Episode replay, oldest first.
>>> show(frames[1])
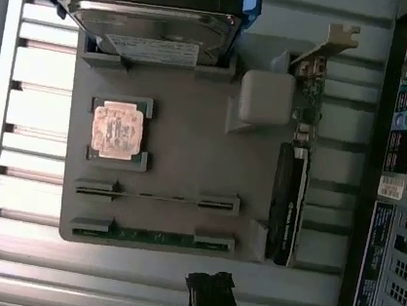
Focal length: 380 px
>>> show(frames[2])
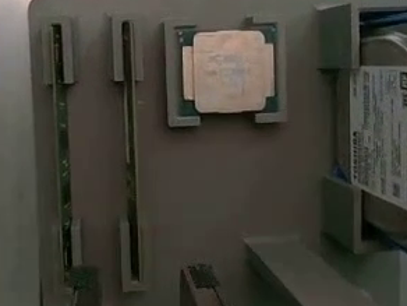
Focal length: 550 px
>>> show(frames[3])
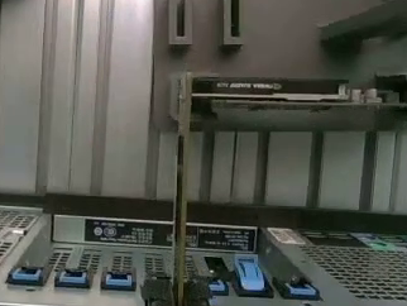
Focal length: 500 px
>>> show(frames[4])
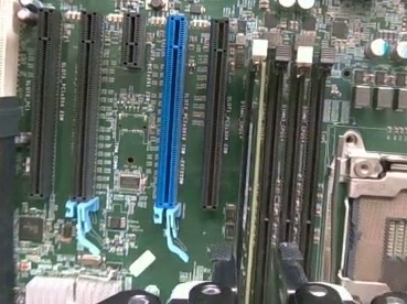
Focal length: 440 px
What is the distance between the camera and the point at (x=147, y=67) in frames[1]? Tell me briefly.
Depth: 35 cm.
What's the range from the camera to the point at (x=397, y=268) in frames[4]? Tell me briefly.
Around 21 cm.
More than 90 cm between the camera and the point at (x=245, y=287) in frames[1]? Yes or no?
no
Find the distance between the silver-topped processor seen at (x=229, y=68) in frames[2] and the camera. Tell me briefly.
30 cm from the camera.
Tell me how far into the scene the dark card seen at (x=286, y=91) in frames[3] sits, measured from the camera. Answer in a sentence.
The depth is 29 cm.
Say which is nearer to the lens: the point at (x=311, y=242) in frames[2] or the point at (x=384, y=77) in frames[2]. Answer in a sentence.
It's the point at (x=384, y=77) in frames[2].
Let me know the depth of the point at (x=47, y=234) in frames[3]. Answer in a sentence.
It's 32 cm away.
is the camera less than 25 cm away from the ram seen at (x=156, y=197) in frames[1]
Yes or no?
no
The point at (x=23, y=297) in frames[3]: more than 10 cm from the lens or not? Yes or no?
yes
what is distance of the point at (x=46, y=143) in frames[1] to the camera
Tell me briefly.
About 35 cm.
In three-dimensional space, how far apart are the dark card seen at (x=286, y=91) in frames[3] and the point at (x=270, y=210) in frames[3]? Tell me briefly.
Close to 11 cm.
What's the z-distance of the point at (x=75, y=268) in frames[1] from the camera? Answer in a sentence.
I'd say 36 cm.
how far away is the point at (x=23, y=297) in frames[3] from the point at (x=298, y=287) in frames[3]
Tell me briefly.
Just about 12 cm.
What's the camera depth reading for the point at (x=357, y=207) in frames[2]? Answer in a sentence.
The depth is 30 cm.
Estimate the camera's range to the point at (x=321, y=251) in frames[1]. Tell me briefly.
Close to 37 cm.
